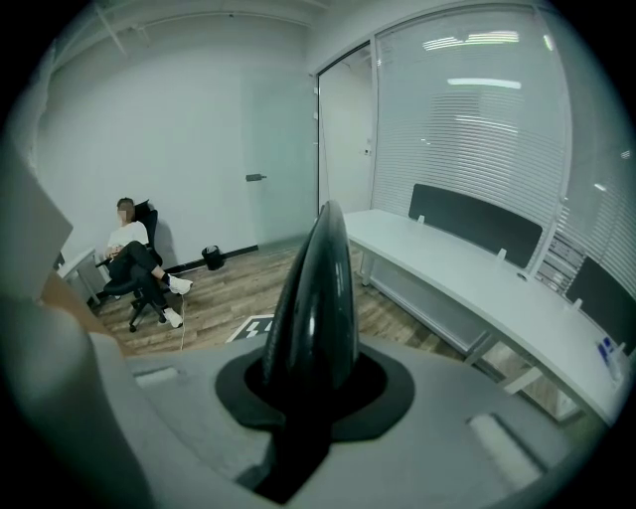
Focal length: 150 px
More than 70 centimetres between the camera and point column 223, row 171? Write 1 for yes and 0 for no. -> 1
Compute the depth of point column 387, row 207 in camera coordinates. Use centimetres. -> 108.3 centimetres from the camera.
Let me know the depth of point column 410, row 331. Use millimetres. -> Approximately 994 millimetres.
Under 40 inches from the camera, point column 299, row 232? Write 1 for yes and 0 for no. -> 0
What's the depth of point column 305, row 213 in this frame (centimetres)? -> I'd say 196.0 centimetres.
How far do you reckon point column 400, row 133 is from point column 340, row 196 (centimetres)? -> Just about 166.3 centimetres.
